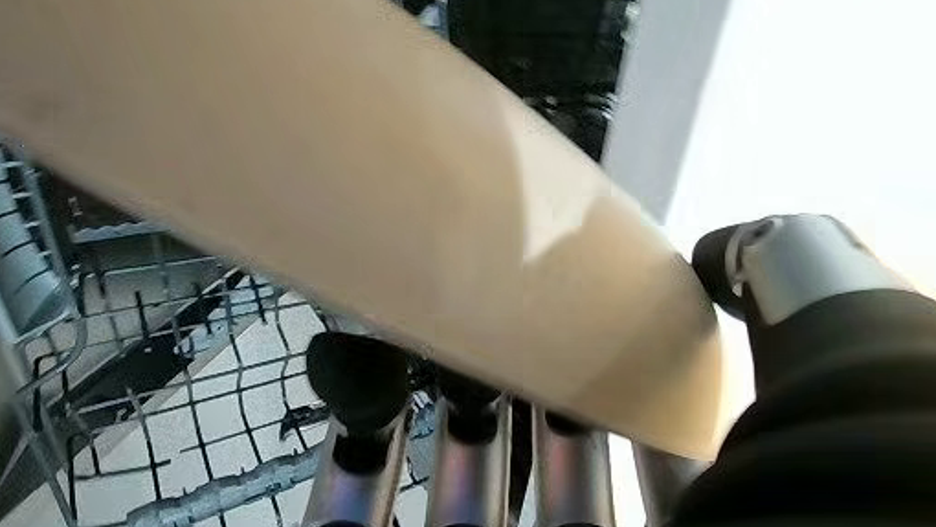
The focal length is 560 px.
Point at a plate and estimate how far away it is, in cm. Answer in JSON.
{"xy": [340, 138], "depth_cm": 6.4}
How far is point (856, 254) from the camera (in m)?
0.07
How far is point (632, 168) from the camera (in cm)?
21.9
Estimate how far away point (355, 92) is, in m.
0.06
